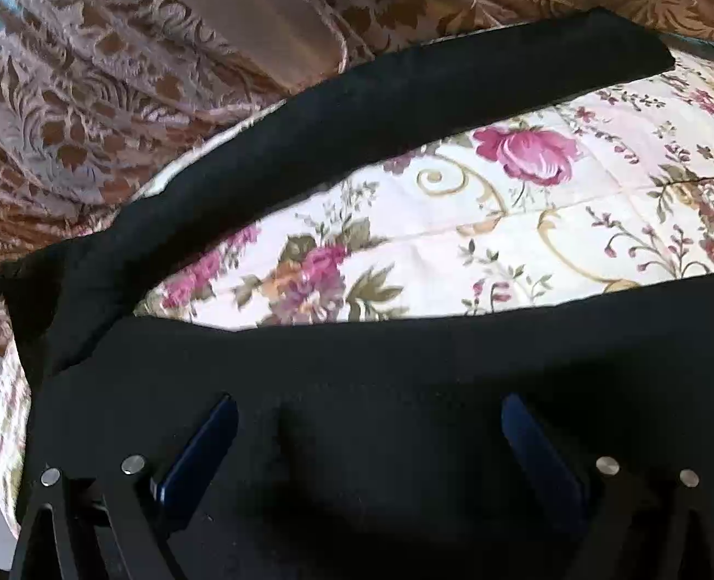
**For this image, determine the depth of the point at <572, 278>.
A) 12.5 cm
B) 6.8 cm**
A) 12.5 cm

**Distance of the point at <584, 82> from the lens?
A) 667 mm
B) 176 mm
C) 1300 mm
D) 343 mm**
B) 176 mm

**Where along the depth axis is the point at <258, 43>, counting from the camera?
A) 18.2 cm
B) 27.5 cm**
B) 27.5 cm

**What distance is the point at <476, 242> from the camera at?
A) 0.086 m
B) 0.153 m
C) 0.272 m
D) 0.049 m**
B) 0.153 m

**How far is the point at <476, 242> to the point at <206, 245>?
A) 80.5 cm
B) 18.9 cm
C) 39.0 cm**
B) 18.9 cm

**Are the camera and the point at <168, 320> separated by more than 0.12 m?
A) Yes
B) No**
A) Yes

